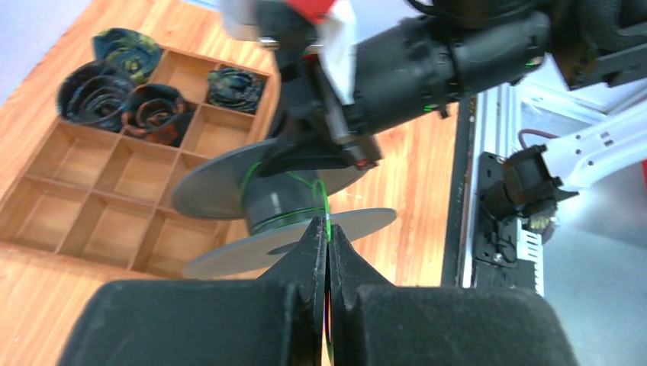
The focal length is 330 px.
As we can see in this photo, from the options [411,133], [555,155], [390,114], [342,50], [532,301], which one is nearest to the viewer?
[532,301]

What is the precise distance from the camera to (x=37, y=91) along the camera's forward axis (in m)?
0.51

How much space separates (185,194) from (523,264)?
505 millimetres

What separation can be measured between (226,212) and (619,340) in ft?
1.97

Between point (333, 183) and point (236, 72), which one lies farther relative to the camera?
point (236, 72)

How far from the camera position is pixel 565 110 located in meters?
0.67

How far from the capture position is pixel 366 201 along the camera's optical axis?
52.2cm

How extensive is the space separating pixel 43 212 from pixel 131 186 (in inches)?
4.36

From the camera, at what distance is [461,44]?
0.550 feet

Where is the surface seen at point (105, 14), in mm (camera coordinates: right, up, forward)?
(-402, 309, 585)

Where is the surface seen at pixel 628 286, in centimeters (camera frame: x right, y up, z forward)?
(48.8, -16.3, 53.2)

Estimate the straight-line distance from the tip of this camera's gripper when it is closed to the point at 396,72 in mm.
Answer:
93

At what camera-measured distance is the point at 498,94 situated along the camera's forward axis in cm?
66.3

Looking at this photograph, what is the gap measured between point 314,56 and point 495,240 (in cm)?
46.9

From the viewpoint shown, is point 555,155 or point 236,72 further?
point 236,72

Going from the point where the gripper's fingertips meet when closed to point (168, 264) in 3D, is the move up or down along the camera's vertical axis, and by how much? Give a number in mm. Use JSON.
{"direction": "down", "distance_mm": 86}

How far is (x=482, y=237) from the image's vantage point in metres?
0.52

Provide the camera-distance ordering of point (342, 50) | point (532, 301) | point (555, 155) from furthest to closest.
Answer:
point (555, 155) > point (342, 50) > point (532, 301)

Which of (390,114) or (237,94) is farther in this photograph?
(237,94)

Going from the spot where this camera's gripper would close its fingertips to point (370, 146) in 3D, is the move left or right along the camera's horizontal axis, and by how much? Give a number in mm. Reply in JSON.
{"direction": "right", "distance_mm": 27}

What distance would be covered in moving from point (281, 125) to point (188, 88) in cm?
39.8

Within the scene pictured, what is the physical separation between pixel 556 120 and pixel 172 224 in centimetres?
73.0

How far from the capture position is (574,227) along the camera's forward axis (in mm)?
561

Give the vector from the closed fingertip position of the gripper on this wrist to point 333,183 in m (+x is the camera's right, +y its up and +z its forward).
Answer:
(0.004, 0.021, 0.176)

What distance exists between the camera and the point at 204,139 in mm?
516

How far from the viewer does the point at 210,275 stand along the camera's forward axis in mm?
282

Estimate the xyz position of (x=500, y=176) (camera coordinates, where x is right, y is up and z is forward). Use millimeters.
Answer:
(299, 17, 573)
